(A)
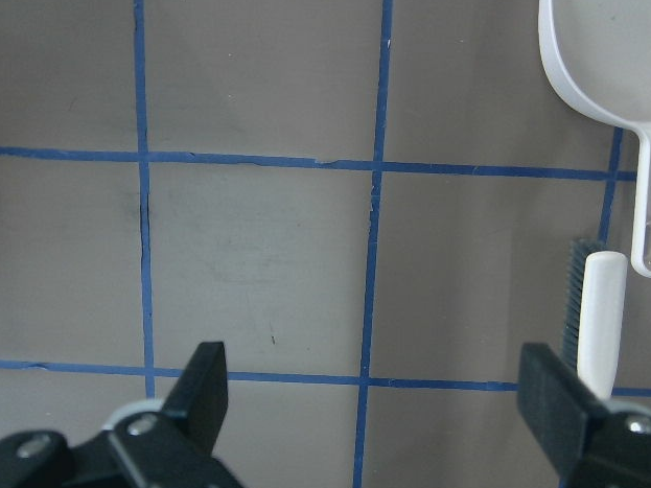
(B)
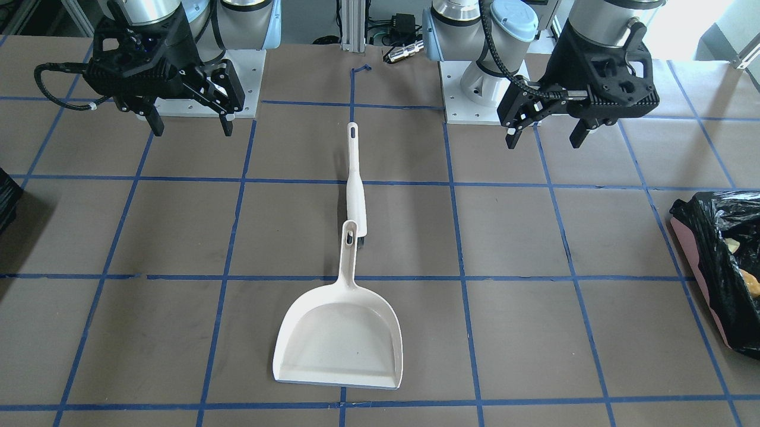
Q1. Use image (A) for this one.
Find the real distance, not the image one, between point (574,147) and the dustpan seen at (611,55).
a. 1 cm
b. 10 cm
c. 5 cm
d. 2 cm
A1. b. 10 cm

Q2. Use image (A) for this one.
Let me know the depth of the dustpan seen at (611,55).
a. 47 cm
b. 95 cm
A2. a. 47 cm

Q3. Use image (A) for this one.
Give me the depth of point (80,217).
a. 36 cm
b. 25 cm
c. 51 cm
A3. c. 51 cm

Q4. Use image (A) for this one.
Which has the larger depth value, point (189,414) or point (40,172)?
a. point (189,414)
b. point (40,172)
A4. b. point (40,172)

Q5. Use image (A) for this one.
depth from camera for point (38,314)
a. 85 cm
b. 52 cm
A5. b. 52 cm

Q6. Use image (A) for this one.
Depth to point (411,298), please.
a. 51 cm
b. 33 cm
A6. a. 51 cm

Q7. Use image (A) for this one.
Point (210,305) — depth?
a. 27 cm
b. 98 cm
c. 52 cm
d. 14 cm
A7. c. 52 cm

